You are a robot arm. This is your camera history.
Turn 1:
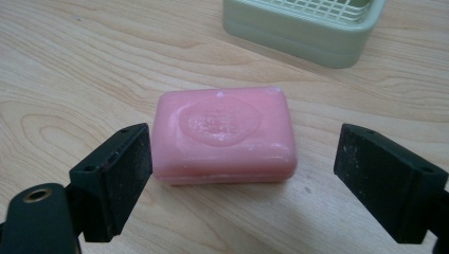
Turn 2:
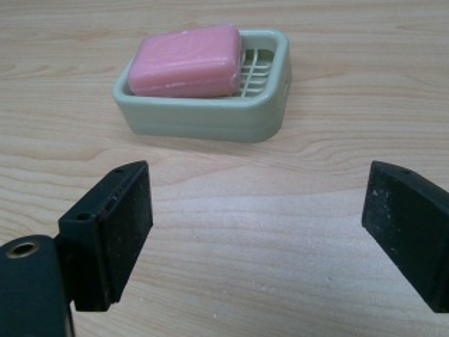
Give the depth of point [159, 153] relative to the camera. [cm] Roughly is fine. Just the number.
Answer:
22
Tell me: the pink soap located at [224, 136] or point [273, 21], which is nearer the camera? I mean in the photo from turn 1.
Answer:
pink soap located at [224, 136]
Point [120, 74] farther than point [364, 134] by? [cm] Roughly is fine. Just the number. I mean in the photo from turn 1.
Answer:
11
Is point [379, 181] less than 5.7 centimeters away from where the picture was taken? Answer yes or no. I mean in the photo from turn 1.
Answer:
No
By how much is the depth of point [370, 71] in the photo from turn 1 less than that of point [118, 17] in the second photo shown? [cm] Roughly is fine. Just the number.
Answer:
19
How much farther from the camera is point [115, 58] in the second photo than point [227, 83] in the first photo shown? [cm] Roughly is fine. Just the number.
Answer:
13
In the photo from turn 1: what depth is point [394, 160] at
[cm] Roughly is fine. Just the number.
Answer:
7
